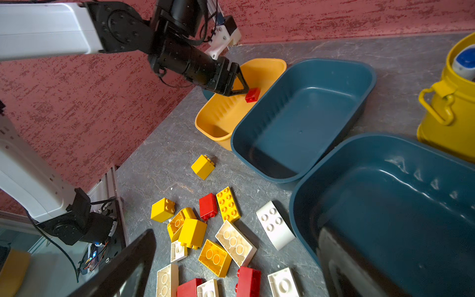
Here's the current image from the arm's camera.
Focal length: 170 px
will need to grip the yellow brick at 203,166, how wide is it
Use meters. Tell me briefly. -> The breadth of the yellow brick at 203,166 is about 0.042 meters.
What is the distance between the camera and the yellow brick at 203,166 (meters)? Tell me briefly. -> From the lens, the yellow brick at 203,166 is about 0.385 meters away.
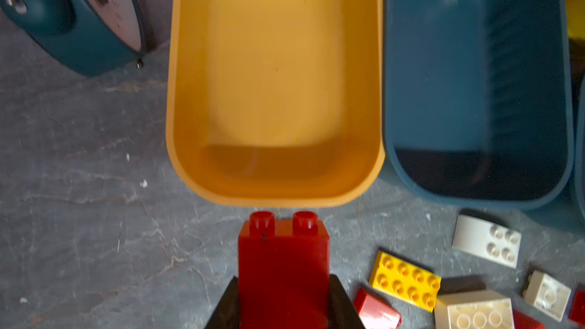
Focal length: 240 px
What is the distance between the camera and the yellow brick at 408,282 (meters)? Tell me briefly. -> From the lens, the yellow brick at 408,282 is about 0.228 meters away.
